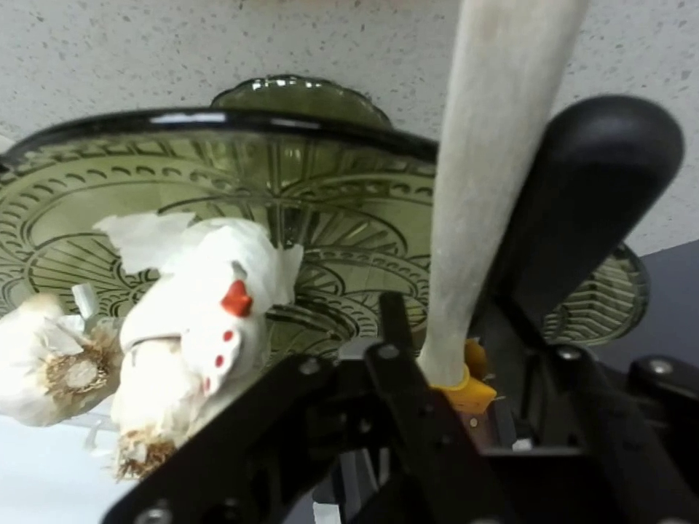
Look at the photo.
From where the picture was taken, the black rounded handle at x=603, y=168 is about 4.2 in away.
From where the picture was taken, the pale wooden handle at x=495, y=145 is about 4.1 in away.
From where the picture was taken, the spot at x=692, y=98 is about 10.7 in away.
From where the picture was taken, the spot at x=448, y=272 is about 5.7 in away.
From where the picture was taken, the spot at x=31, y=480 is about 19.7 in away.
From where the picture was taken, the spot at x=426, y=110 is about 11.1 in away.
